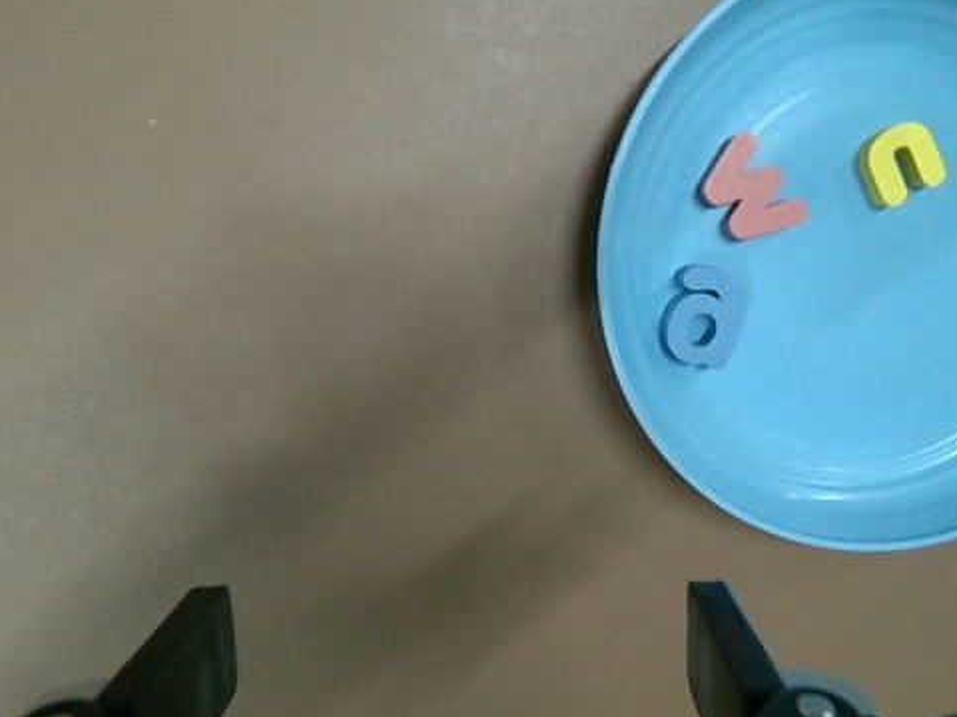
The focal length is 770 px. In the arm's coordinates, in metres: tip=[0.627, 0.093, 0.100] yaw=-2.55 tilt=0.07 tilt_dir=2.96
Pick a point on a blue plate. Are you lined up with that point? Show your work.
Blue plate: pixel (940, 349)
Where the gripper would land: (463, 439)
Error right in the picture ≈ 0.165 m
Error up in the picture ≈ 0.029 m
Picture right, in the arm's axes = (cos(yaw), sin(yaw)) = (cos(-2.55), sin(-2.55)) = (-0.830, -0.558)
Picture up, in the arm's axes = (-sin(yaw), cos(yaw)) = (0.558, -0.830)
Move = error right · picture right + error up · picture up = 0.165 · (-0.830, -0.558) + 0.029 · (0.558, -0.830) = (-0.121, -0.116) m
Target = tip + move = (0.627, 0.093) + (-0.121, -0.116) = (0.506, -0.023) m
Distance to move = √((-0.121)² + (-0.116)²) = 0.168 m
Lined up (within 0.02 m)? 0.168 ≥ 0.02, so no
